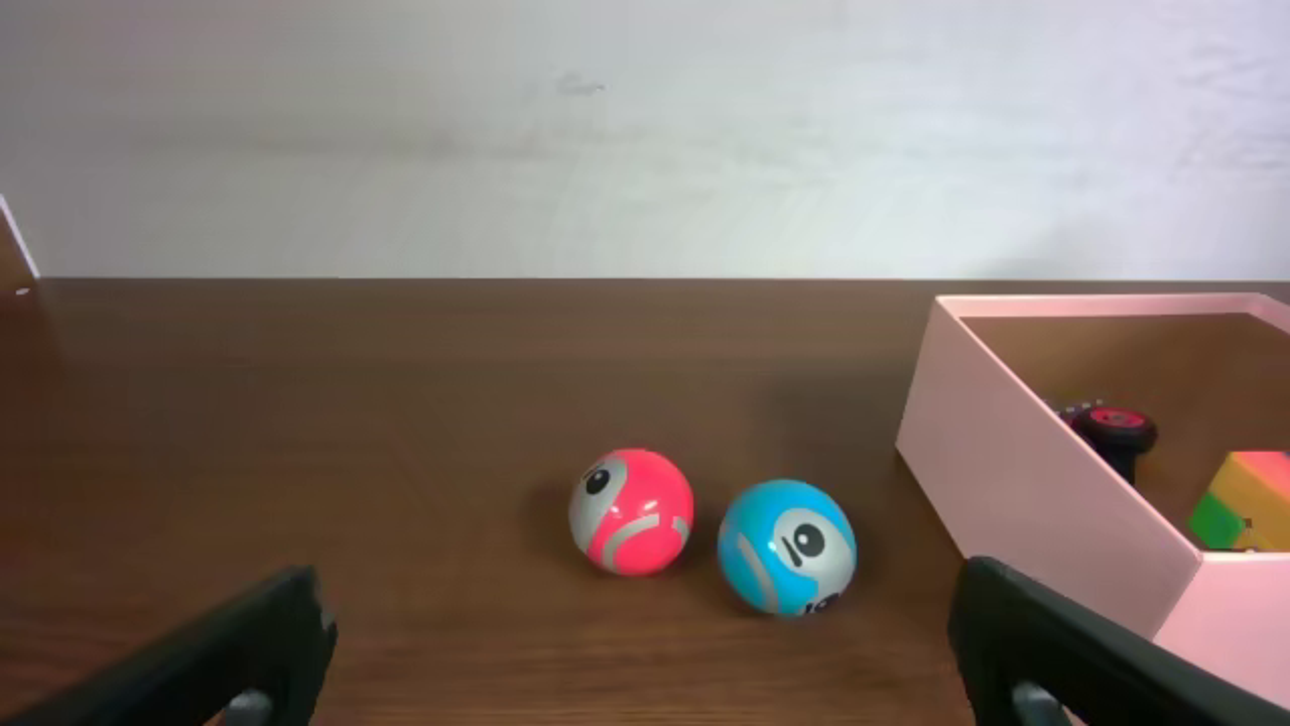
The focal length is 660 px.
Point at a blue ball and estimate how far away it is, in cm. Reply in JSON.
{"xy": [787, 541], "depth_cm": 26.8}
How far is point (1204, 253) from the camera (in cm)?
63.3
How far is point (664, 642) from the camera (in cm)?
28.1
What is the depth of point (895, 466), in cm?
38.8
